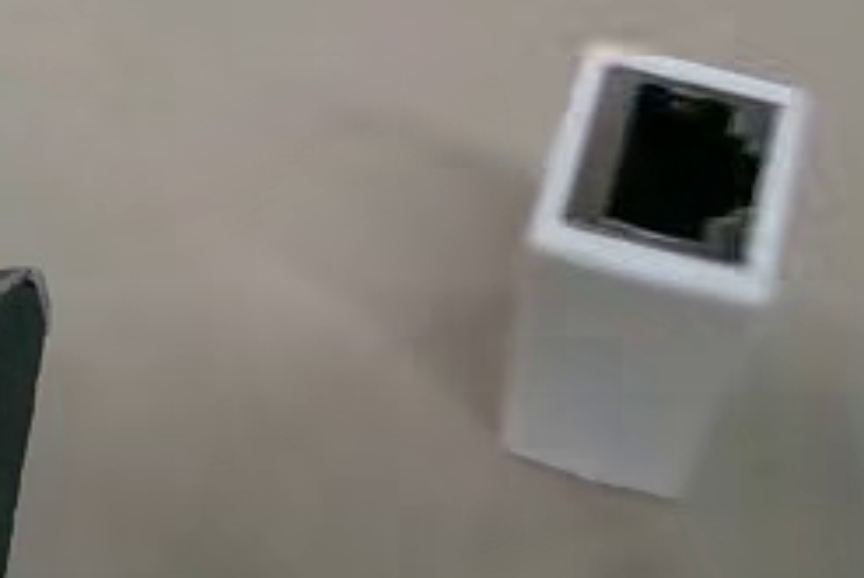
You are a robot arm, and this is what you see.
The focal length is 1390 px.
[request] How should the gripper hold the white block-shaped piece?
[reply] Gently by its flat outer sides, keeping clear of the opening.
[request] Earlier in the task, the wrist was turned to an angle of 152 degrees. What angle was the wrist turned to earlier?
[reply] 152 degrees
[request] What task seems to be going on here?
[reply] Probably approaching the white connector piece to handle it.
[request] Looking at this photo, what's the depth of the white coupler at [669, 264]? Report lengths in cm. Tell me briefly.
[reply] It's roughly 10 cm from the lens.
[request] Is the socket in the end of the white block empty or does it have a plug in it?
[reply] The socket looks empty, with no plug in it.
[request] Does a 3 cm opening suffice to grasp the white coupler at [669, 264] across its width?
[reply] yes
